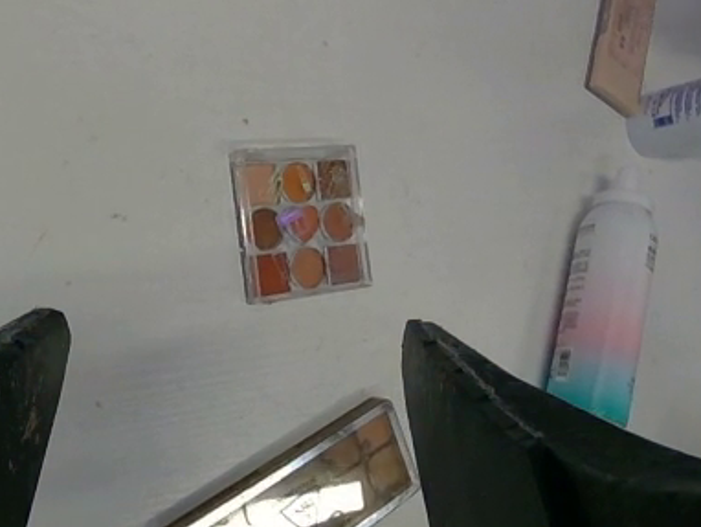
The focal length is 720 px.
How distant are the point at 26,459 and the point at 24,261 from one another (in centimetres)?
16.2

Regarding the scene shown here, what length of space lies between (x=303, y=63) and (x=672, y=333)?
0.336 meters

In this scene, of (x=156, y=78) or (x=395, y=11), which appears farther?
(x=395, y=11)

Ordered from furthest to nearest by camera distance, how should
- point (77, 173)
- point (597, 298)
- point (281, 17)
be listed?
1. point (597, 298)
2. point (281, 17)
3. point (77, 173)

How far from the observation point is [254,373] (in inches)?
12.86

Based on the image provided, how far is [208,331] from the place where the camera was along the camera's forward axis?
314 millimetres

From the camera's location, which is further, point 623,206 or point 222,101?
point 623,206

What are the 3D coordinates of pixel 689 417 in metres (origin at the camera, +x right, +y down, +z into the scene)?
(0.235, 0.108, 0.538)

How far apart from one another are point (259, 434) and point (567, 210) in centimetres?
25.2

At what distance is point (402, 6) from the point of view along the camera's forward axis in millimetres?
395

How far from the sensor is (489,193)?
42.6 centimetres

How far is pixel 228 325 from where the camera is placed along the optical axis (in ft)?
1.049

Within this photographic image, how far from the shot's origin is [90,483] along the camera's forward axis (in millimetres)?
279

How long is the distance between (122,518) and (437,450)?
20.8 centimetres

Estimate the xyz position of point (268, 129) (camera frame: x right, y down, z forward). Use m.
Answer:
(-0.039, -0.063, 0.339)

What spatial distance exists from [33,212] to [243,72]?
0.118 meters

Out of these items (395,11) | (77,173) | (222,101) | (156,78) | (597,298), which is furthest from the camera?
(597,298)

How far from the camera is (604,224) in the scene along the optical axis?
446mm

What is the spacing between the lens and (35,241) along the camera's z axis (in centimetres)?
27.0

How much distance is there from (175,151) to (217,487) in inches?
5.85

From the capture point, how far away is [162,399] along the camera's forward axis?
0.981ft

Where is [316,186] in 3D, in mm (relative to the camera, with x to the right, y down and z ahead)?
(-17, -37, 349)
